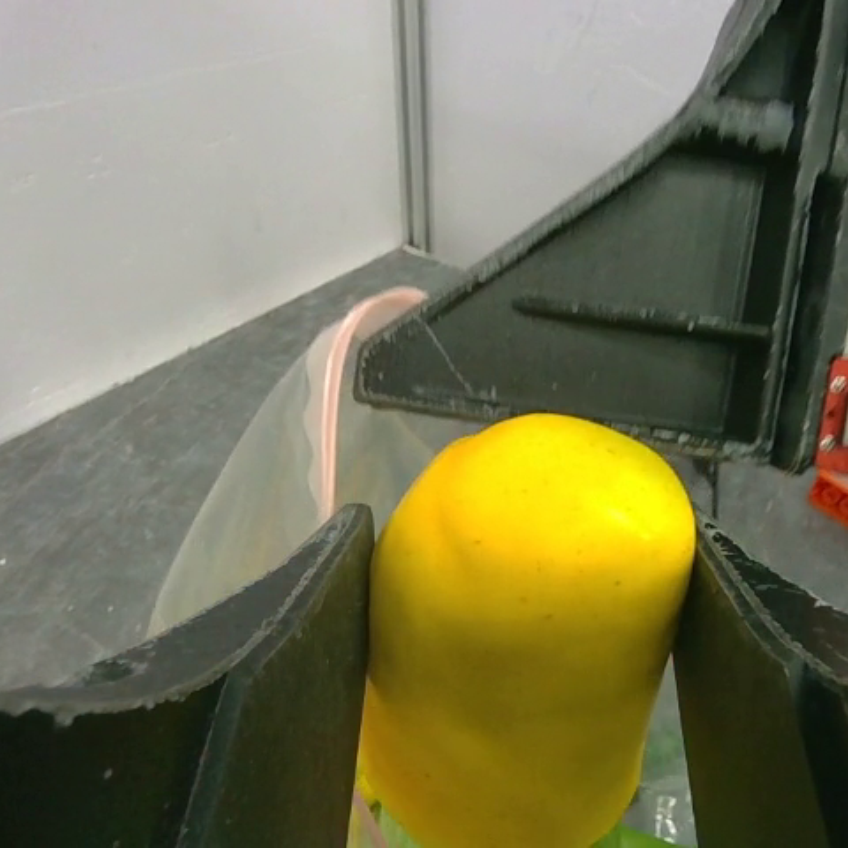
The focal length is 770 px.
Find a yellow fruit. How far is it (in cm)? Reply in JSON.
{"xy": [536, 546], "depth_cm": 11.1}
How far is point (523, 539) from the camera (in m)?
0.112
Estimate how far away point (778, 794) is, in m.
0.081
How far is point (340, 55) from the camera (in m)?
0.767
